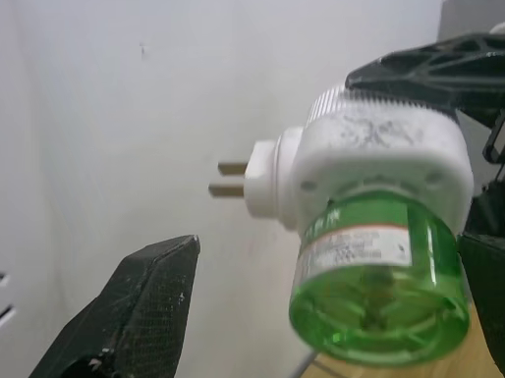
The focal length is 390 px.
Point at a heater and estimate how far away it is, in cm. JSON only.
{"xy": [378, 151], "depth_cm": 8.9}
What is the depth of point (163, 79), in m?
0.182
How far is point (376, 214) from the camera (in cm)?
8.5
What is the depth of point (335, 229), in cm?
8.6
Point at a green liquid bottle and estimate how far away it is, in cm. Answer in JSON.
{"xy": [378, 278], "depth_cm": 8.1}
